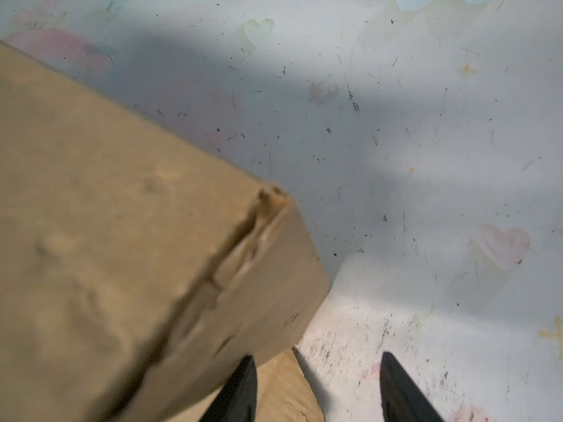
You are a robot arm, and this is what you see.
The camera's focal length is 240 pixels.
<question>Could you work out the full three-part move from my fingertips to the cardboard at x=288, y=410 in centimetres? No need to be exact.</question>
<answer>2 left; 11 down; 4 forward</answer>
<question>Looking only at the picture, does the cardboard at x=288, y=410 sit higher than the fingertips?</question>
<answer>no</answer>
